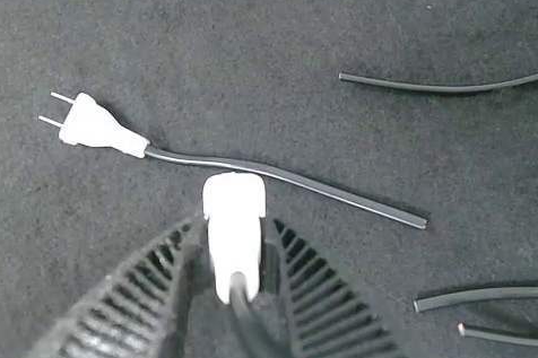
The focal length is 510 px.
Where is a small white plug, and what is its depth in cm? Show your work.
Pixel: (89, 124)
Opposite edges: (82, 144), (107, 111)
Apparent span = sqrt((107 - 82)^2 + (144 - 111)^2) = 41 px
Real span: about 2.0 cm
Depth = focal length * real span / apparent span = 510 * 2.0 / 41 = 24.9 cm
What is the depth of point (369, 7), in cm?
22.3
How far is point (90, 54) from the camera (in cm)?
25.0
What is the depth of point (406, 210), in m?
0.211
